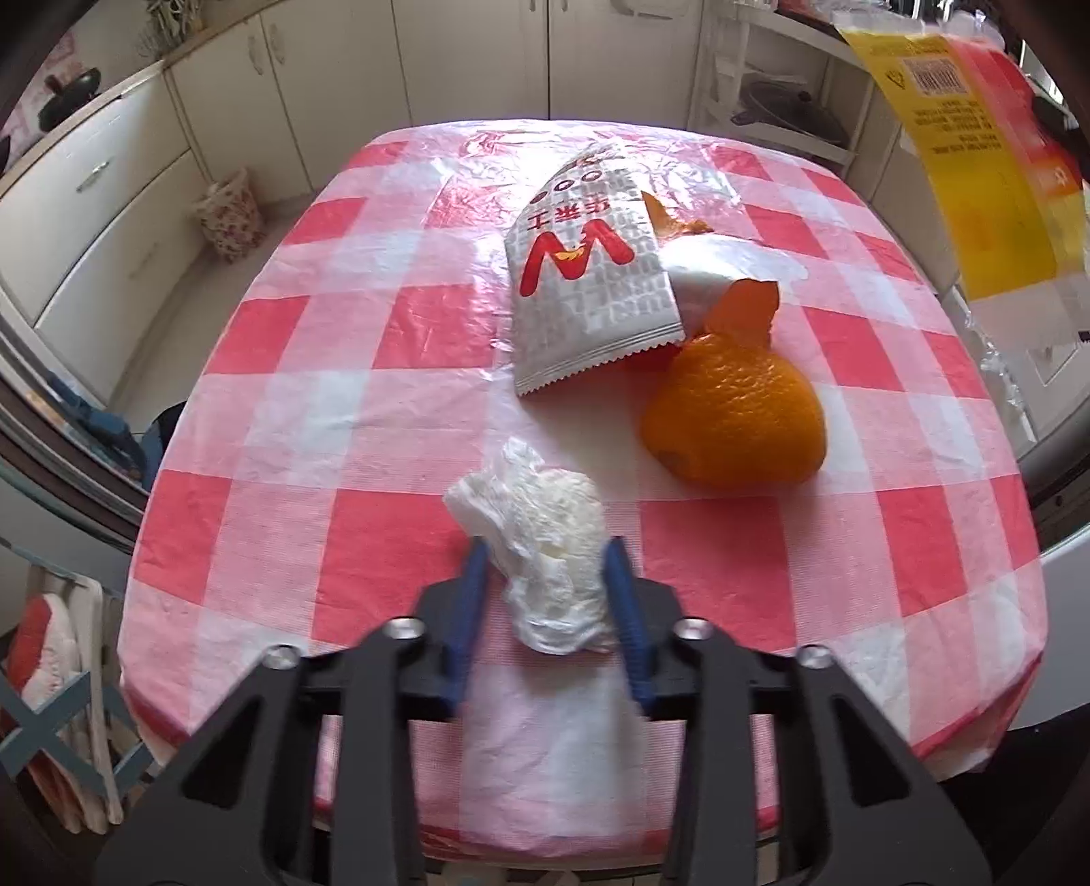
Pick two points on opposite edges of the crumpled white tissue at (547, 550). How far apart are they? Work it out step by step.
Physical span ≈ 3.4 cm
Opposite edges: (503, 574), (604, 520)
Span in the image = sqrt((604 - 503)^2 + (574 - 520)^2) = 115 px
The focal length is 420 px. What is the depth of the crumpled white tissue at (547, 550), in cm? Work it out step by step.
Distance from the camera = focal length * physical span / span in the image = 420 * 3.4 / 115 = 12.4 cm
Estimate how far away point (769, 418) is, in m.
0.121
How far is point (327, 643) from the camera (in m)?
0.114
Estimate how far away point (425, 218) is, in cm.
22.9
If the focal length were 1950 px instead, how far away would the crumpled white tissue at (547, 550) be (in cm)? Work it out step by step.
Distance from the camera = focal length * physical span / span in the image = 1950 * 3.4 / 115 = 57.7 cm
